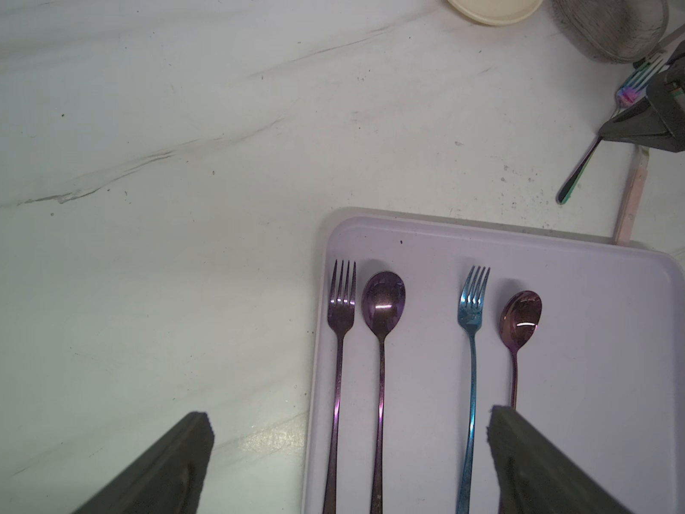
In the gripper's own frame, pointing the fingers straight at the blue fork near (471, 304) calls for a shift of 13 cm to the right and 7 cm down.
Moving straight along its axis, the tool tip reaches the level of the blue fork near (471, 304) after 16 cm.
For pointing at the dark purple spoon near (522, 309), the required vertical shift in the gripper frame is down.
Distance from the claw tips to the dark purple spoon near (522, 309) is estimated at 24 cm.
